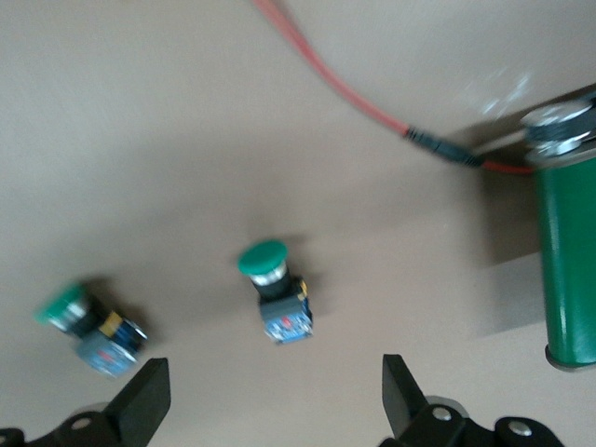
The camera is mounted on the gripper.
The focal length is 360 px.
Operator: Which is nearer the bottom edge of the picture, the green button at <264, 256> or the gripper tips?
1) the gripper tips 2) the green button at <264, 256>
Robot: 1
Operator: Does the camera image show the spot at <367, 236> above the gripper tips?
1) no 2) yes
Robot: 2
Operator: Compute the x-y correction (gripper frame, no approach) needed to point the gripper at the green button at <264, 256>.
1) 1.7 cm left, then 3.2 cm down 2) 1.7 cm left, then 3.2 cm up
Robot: 2
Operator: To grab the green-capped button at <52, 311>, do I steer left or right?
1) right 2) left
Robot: 2
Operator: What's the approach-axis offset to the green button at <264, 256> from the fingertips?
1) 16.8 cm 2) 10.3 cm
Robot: 2
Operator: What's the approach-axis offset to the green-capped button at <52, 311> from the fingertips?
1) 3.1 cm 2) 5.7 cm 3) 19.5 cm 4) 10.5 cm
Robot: 4
